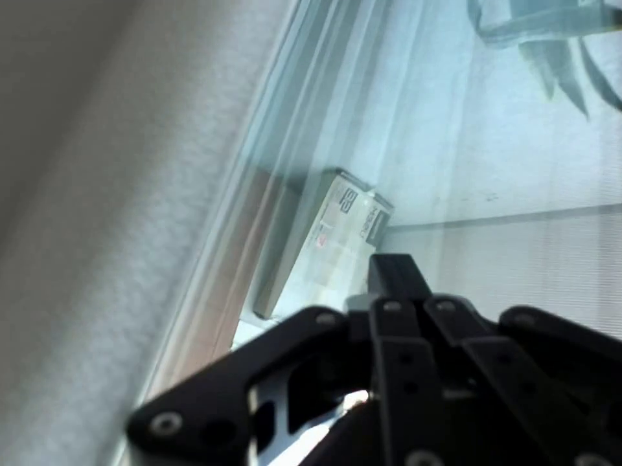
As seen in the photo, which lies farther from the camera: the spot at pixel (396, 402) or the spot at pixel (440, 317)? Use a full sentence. Between the spot at pixel (396, 402) and the spot at pixel (440, 317), the one lying at greater depth is the spot at pixel (440, 317).
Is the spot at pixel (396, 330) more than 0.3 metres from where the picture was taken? no
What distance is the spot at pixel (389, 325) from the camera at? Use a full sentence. The z-distance from the camera to the spot at pixel (389, 325) is 0.118 metres.
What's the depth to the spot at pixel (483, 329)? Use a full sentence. The distance from the camera to the spot at pixel (483, 329) is 0.119 metres.
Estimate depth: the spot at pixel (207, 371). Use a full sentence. The depth of the spot at pixel (207, 371) is 0.098 metres.
